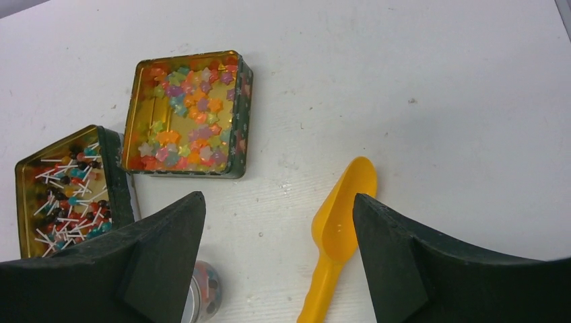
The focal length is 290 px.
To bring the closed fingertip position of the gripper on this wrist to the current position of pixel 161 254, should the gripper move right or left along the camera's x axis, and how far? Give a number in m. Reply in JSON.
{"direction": "left", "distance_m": 0.037}

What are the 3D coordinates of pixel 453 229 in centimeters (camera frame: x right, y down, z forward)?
(19.5, 7.8, 33.1)

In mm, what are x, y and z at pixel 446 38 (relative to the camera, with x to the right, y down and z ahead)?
(212, -159, 375)

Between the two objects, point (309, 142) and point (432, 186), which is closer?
point (432, 186)

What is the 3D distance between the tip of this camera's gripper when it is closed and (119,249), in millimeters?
84

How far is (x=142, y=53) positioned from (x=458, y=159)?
1.716 feet

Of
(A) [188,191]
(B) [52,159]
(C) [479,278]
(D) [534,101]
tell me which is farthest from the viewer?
(B) [52,159]

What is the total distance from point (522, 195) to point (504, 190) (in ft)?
0.059

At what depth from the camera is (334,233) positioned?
34.1 centimetres

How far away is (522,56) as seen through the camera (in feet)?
1.139

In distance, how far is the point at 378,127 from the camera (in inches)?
14.85

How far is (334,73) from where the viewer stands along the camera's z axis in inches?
16.05

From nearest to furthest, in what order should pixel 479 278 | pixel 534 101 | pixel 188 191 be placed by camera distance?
pixel 479 278, pixel 534 101, pixel 188 191

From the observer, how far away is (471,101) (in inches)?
13.88

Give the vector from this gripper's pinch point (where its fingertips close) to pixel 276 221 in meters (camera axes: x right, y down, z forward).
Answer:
(-0.006, 0.062, 0.240)

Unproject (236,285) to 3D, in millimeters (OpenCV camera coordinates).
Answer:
(-63, 166, 387)

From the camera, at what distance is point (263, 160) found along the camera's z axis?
41.1 cm

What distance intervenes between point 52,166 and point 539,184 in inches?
27.77

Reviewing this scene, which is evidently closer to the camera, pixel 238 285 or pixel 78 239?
pixel 238 285

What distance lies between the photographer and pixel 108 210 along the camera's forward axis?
0.450 m

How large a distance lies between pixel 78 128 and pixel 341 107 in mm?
465

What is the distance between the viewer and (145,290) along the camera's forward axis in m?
0.085

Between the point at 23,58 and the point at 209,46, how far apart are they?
436 mm

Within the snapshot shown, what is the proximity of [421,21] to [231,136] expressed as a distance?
29.6 cm

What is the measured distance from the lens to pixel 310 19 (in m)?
0.435

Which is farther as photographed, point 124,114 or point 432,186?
point 124,114

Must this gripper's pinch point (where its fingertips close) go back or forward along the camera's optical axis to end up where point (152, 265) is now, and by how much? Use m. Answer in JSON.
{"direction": "back", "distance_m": 0.060}
